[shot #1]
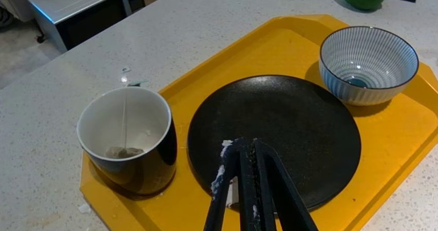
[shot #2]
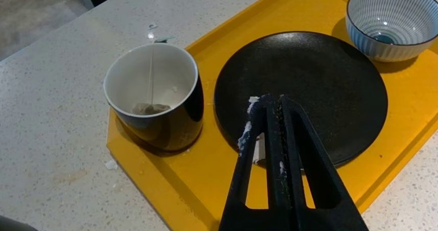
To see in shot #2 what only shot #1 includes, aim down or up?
up
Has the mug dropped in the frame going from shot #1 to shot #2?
no
